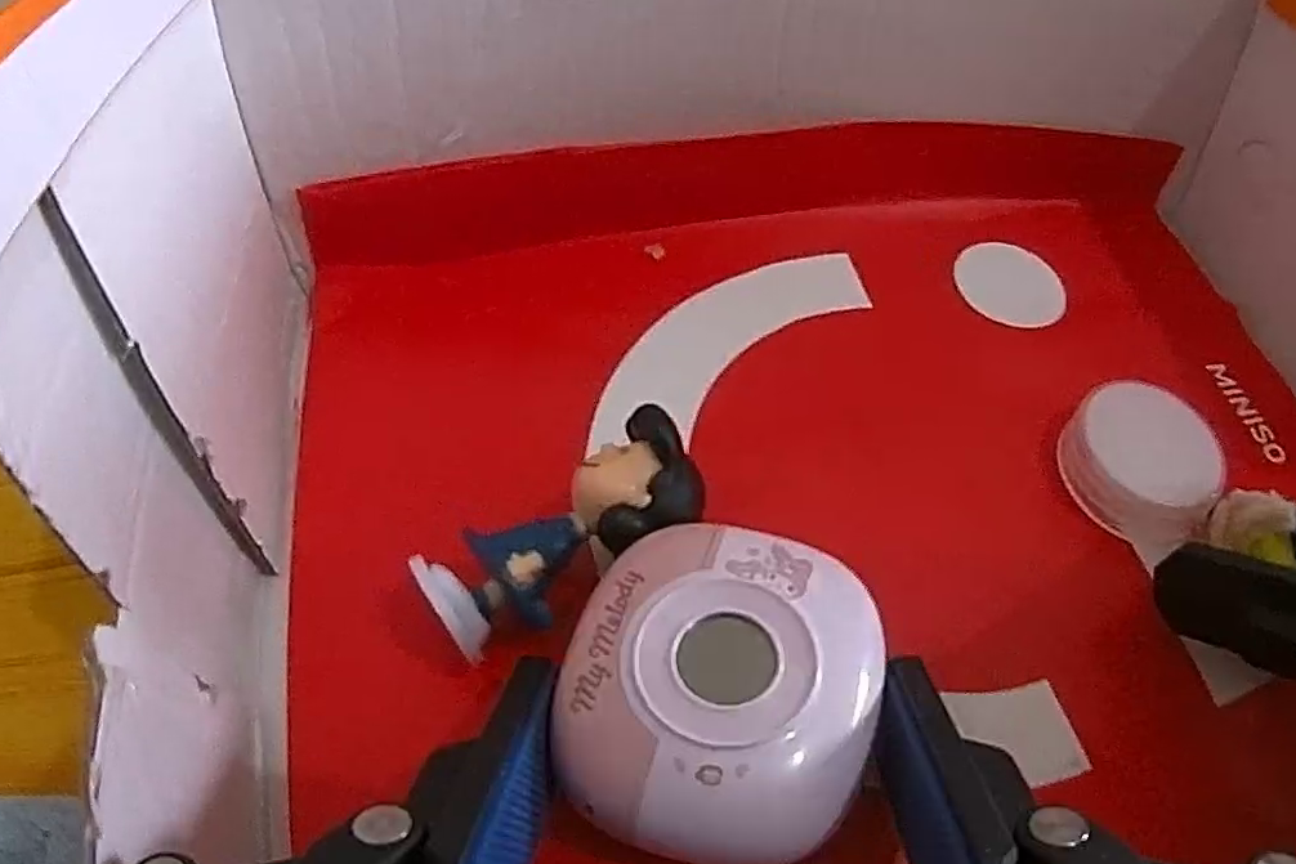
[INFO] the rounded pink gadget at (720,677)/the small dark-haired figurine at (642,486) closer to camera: the rounded pink gadget
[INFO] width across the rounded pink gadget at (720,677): 44 millimeters
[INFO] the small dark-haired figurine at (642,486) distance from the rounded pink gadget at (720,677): 39 millimeters
